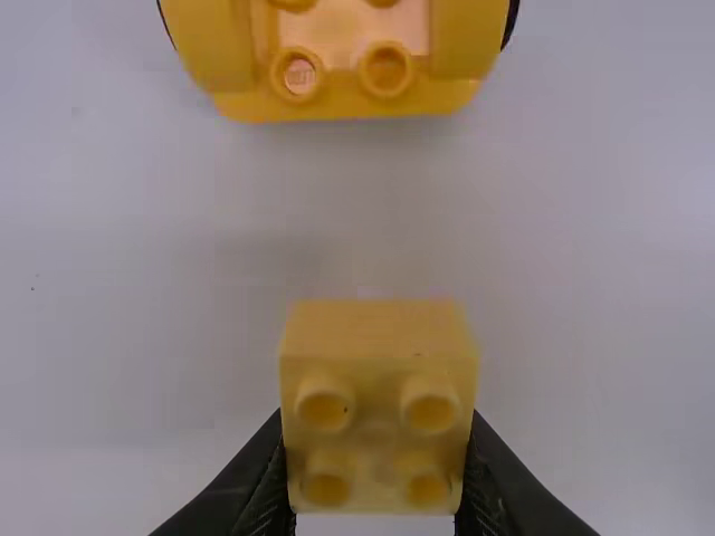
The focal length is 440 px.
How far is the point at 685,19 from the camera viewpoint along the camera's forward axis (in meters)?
0.094

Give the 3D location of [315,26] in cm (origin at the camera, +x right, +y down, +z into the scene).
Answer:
(-0.9, -4.3, 7.6)

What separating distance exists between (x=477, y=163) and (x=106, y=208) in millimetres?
94

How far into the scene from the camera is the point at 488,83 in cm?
9.9

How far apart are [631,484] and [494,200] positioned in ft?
0.332

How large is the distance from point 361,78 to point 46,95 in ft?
0.259

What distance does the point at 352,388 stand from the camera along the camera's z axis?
0.254 feet

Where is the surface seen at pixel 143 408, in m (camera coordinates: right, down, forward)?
(-0.067, 0.041, 0.129)

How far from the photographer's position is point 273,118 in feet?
0.276

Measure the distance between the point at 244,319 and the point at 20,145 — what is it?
0.069 metres

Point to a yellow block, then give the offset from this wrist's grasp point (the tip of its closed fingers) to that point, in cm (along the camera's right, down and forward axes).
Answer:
[378, 335], offset (0.2, -2.3, -1.2)

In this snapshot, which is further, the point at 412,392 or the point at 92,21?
the point at 92,21

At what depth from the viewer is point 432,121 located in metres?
0.102

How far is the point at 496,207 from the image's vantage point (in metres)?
0.108

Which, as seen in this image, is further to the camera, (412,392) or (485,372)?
(485,372)

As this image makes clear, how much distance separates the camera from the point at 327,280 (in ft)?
0.377

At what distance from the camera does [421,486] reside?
0.081 meters
